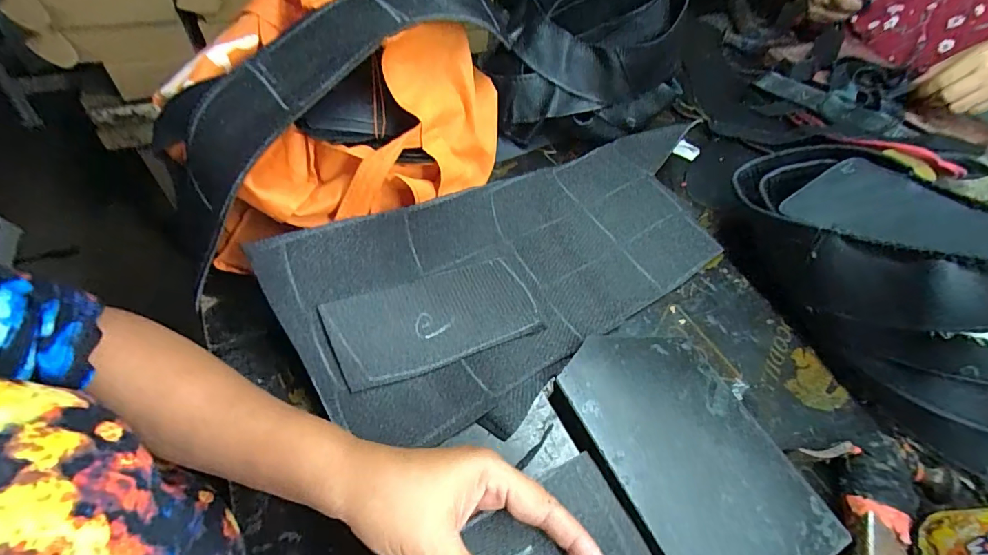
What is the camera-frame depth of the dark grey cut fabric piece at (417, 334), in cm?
39.2
